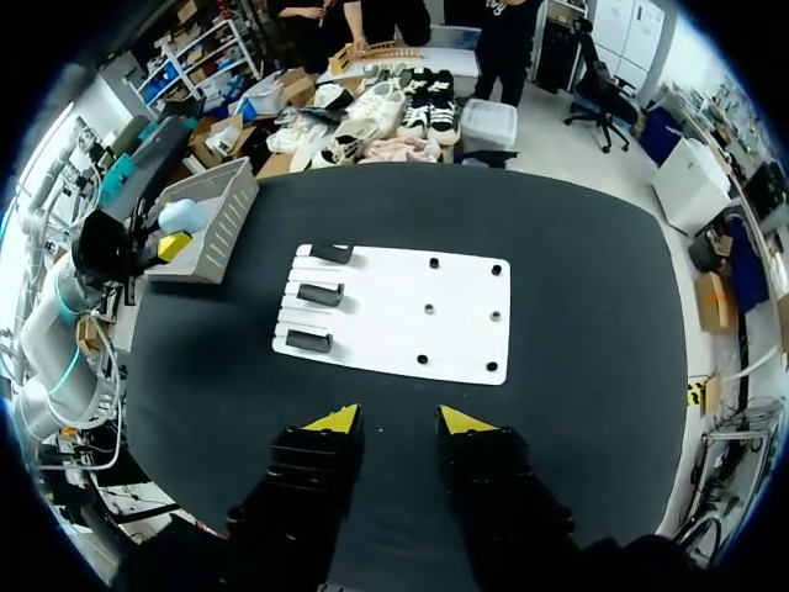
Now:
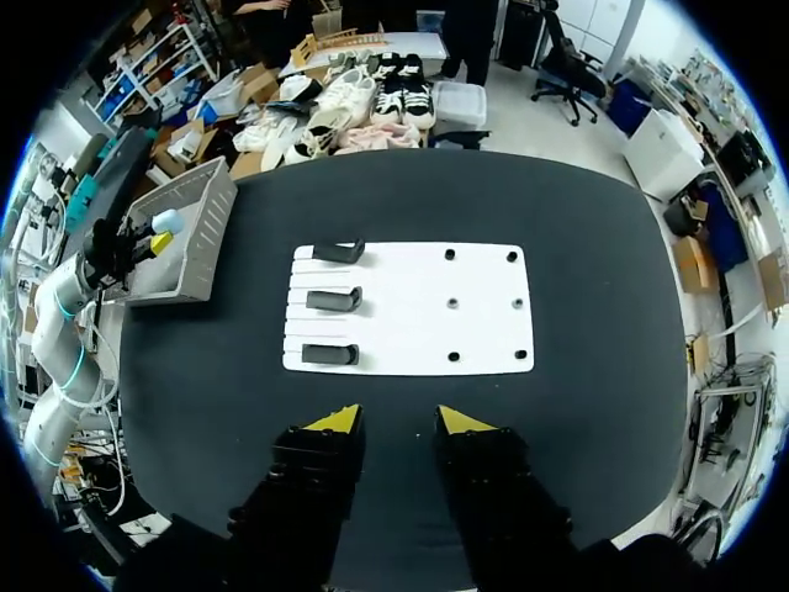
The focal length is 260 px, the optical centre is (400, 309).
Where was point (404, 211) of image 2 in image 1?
[400, 220]
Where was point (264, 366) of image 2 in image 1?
[256, 347]
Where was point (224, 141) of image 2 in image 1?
[261, 139]
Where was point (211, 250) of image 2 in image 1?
[228, 240]
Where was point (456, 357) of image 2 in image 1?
[425, 360]
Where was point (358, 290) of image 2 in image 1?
[341, 287]
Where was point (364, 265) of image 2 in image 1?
[354, 266]
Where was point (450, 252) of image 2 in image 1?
[434, 260]
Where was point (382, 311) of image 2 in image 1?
[364, 309]
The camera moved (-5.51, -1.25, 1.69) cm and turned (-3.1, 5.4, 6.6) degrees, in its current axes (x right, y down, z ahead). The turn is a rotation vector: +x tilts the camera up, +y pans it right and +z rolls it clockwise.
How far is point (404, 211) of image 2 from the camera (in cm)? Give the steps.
Same point in image 1: (400, 220)
Lens distortion: small
Without the rotation = (400, 220) rotated by (3.1, -5.4, -6.6) degrees = (364, 205)
Shift in x = 364 - 404 = -40 px
Pixels from centre = 364 - 400 = -36 px
Depth = (focal length · move right - pixels from centre · move ahead) / shift = (260 · (-5.51) - (-36) · 1.69) / (-40) = (-1432.6 - (-60.84)) / (-40) = -1371.76 / (-40) = 34.3 cm
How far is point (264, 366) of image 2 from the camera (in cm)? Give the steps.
Same point in image 1: (256, 347)
Lens distortion: too large to triangulate
Depth ≈ 29.7 cm
